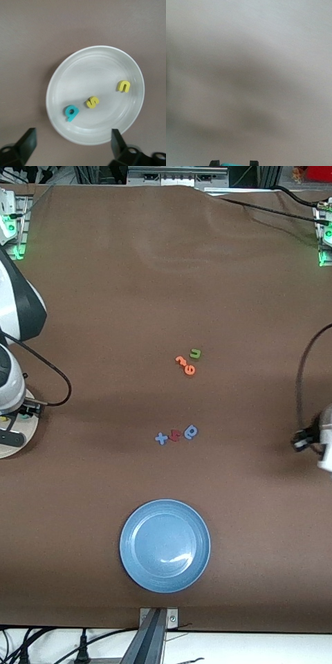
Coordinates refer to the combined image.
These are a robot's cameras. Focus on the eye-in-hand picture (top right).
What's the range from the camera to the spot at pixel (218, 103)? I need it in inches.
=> 9.9 inches
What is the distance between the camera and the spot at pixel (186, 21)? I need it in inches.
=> 8.9 inches
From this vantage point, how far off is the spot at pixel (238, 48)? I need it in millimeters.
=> 233 millimeters
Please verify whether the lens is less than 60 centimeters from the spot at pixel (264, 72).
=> yes
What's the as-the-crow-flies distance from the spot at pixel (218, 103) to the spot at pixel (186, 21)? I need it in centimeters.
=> 10.6 centimeters
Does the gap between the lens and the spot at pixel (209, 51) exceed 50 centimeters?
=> no
